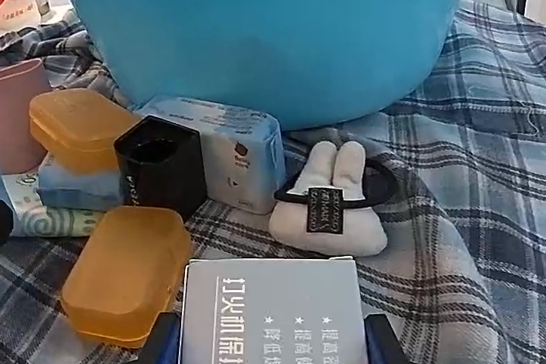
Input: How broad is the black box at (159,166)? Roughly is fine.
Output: 0.04 m
